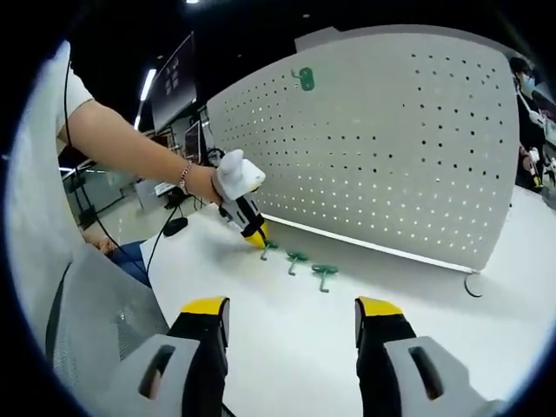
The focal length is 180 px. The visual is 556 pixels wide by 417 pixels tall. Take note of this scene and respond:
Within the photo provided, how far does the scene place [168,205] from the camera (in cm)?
340.7

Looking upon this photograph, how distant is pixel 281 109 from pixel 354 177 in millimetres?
192

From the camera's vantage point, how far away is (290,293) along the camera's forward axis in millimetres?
272

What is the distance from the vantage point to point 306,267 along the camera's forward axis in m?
0.320

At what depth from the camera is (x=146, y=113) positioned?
3.259 meters

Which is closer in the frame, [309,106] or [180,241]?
[309,106]

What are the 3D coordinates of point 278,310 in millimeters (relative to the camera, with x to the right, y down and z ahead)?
(-15, 143, 245)

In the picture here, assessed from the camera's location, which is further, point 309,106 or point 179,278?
point 179,278

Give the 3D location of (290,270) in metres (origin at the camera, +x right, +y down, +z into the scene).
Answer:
(0.003, 0.101, 0.316)

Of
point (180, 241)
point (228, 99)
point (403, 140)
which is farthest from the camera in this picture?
point (180, 241)

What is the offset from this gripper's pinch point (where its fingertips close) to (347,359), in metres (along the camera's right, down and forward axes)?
(0.058, 0.117, 0.032)

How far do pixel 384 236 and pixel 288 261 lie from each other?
185 millimetres

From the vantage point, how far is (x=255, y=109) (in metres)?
0.355

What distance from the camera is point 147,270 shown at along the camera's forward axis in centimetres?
35.3

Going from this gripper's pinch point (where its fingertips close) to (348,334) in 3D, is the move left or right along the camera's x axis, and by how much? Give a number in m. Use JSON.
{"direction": "right", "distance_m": 0.066}

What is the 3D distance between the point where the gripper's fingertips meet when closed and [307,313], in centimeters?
13.7

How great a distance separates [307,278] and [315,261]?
0.045m

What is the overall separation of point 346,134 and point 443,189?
17.6 cm

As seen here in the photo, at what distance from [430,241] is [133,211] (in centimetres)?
551.4

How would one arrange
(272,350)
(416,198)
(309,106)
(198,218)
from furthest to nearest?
(198,218) → (309,106) → (416,198) → (272,350)

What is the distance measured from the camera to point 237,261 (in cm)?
36.2

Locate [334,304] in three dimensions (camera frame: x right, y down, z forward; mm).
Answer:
(67, 132, 239)

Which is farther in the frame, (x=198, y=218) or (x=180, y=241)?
(x=198, y=218)

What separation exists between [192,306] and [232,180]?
0.229 metres

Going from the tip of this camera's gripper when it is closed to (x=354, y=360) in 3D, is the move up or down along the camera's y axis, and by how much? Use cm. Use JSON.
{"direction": "down", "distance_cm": 11.8}

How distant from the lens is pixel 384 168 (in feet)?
0.820

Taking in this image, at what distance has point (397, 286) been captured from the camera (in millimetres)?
237
